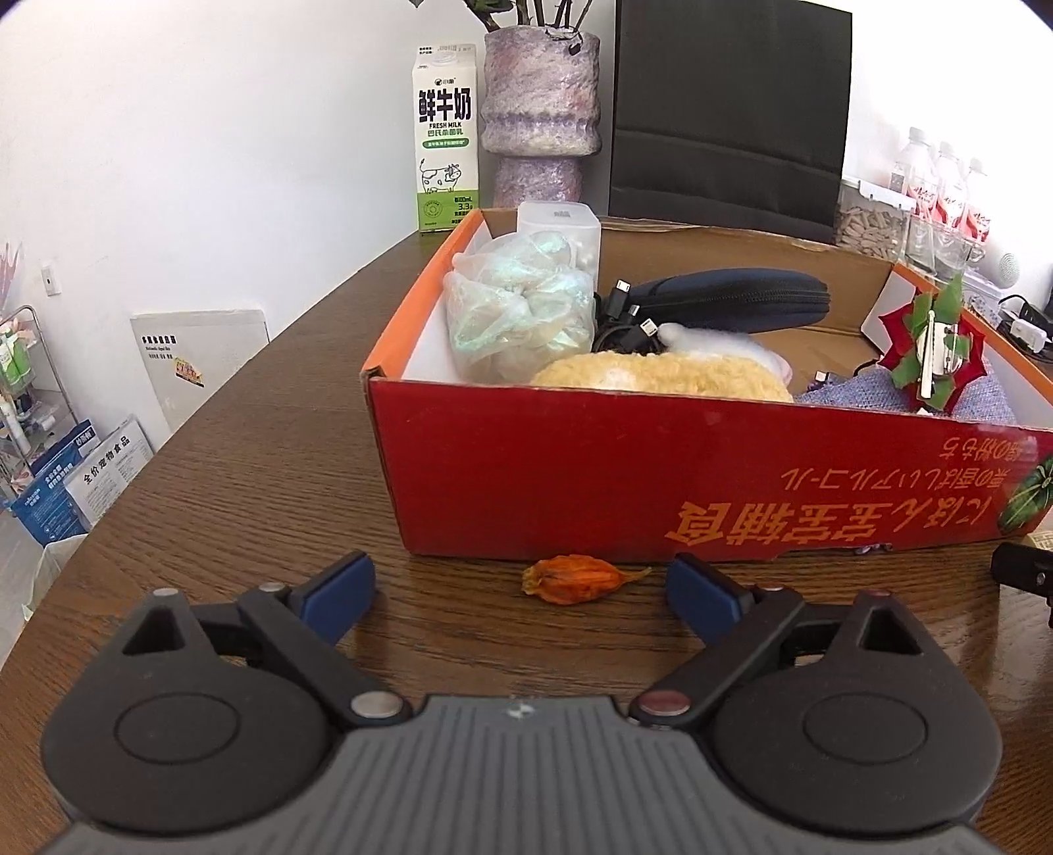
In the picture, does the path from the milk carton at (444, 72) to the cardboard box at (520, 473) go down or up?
Down.
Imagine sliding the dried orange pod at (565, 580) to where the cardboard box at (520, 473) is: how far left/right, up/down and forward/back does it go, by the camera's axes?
0.014 m left; 0.034 m up; 0.012 m back.
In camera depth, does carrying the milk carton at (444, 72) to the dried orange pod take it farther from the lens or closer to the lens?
Closer.
